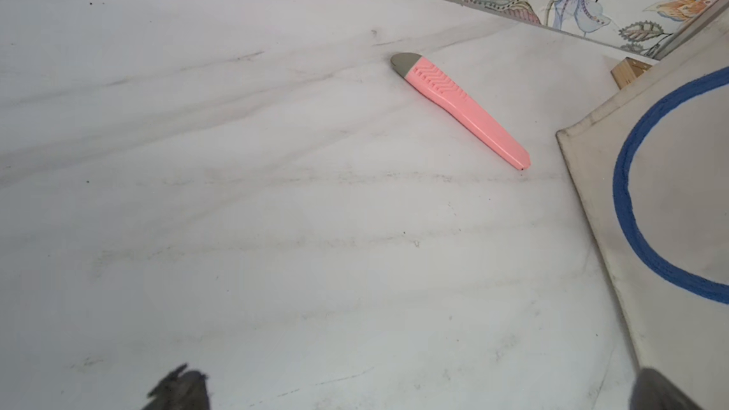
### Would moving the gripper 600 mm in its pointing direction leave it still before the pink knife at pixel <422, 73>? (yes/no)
No.

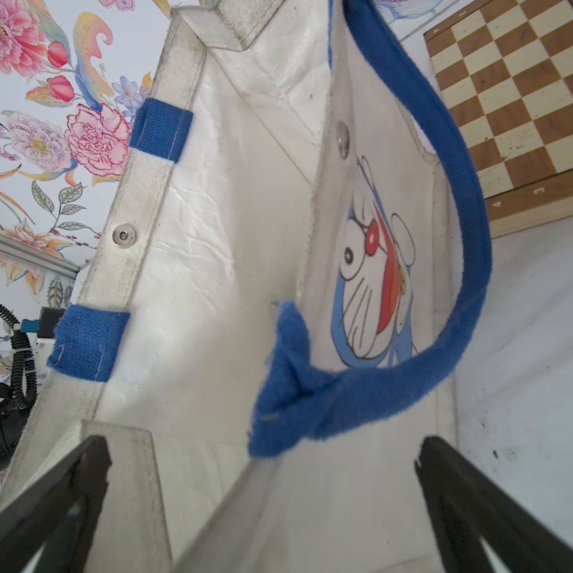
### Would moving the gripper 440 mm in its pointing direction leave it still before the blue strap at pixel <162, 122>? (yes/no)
No.

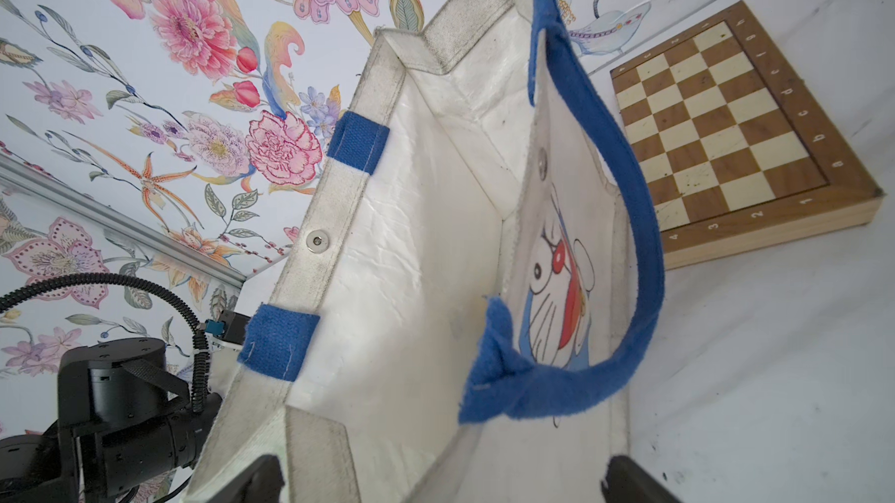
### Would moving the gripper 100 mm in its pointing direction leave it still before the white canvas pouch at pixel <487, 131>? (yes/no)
Yes.

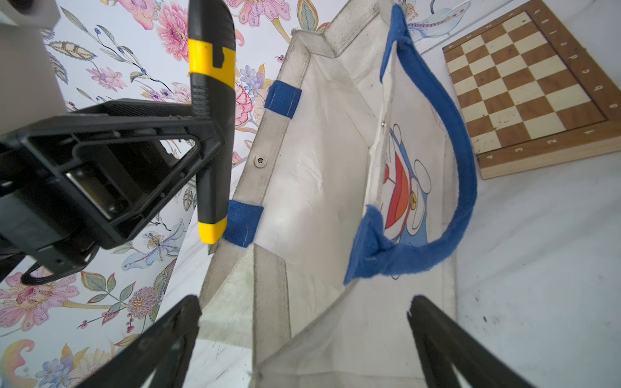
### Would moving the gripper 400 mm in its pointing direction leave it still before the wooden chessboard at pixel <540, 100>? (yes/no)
No.

